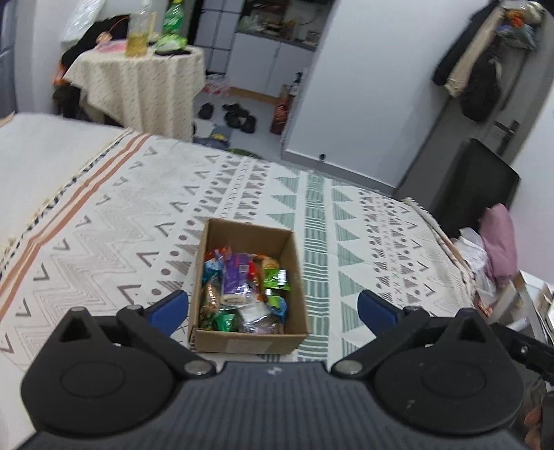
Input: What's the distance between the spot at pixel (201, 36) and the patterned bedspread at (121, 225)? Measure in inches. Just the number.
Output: 125.2
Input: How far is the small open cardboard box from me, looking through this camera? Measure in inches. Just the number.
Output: 12.6
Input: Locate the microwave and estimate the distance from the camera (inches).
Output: not in this picture
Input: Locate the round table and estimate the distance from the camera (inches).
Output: (139, 80), 27.8 inches
